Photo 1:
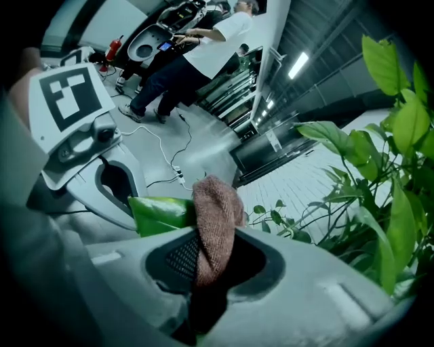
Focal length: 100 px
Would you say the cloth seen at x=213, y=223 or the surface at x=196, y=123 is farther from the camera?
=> The surface at x=196, y=123
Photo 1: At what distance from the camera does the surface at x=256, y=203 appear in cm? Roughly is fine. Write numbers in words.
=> One hundred five centimetres
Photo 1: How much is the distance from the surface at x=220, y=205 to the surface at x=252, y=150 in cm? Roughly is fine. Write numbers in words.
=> Three hundred six centimetres
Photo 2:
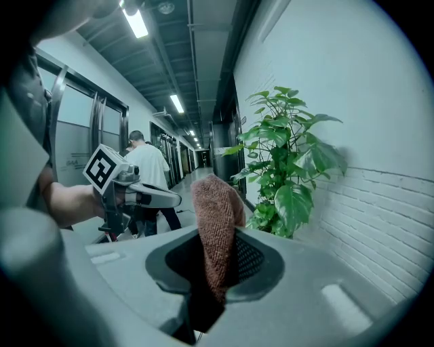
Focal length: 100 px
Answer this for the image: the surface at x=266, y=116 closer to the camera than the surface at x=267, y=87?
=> Yep
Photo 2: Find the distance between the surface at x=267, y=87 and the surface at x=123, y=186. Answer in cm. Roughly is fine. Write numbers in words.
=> One hundred sixty-three centimetres
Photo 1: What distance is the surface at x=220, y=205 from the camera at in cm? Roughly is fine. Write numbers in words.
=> Eight centimetres
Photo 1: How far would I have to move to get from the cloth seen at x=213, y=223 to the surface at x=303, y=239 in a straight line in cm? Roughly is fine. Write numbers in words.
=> Twenty-nine centimetres
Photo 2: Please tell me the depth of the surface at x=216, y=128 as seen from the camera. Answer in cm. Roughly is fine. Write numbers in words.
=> Three hundred fifty-nine centimetres
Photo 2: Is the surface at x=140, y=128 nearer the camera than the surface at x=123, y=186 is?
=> Nope
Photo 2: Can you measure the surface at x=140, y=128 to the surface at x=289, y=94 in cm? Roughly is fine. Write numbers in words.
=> Three hundred nine centimetres
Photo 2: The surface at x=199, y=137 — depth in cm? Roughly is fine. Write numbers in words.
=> Four hundred seventy-six centimetres
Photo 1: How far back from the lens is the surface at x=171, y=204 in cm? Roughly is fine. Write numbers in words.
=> Eleven centimetres
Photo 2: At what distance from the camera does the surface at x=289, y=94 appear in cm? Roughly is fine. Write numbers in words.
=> Fifty centimetres
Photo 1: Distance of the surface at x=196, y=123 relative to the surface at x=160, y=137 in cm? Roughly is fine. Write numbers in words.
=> One hundred twenty-seven centimetres
